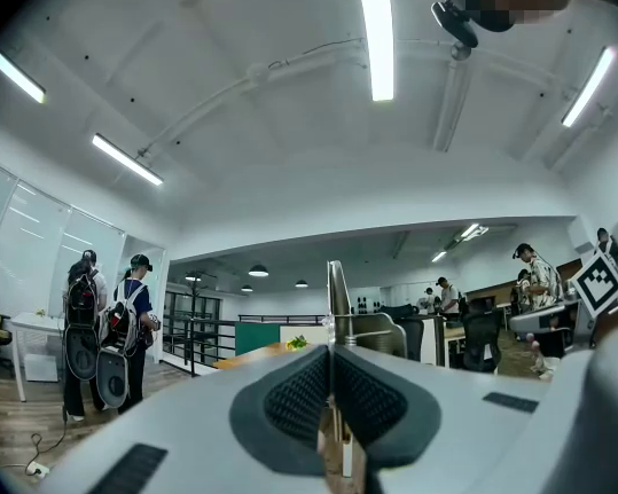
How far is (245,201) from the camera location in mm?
3032

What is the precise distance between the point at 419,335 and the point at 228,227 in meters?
3.181

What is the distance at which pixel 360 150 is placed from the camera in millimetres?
2571

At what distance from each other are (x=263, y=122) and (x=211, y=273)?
5306mm

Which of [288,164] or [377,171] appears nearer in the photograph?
[377,171]

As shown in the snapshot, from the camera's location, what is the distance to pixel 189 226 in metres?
3.424

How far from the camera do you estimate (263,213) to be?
2.778m

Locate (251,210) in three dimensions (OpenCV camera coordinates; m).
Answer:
(-0.981, -0.631, 2.900)

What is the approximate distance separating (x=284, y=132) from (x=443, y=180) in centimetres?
248.7

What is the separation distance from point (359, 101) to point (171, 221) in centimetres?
416.9

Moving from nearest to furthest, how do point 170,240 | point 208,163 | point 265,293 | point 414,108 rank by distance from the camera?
point 414,108 < point 208,163 < point 170,240 < point 265,293

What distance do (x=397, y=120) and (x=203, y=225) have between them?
385.0 centimetres

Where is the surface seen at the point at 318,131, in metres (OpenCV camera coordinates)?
(0.115, -1.827, 2.465)

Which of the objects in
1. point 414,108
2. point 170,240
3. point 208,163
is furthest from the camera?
point 170,240

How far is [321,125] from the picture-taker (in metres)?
2.364

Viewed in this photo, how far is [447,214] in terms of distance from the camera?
1788 millimetres

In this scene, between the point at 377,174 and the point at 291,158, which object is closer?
the point at 377,174

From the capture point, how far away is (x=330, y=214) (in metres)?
2.349

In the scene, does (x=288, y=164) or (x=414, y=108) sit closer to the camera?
(x=414, y=108)

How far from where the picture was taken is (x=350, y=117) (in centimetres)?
217.2

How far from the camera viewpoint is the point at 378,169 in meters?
2.352

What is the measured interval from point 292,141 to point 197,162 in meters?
1.825

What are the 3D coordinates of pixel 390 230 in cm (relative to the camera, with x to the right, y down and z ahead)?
(105.3, -22.0, 209.9)
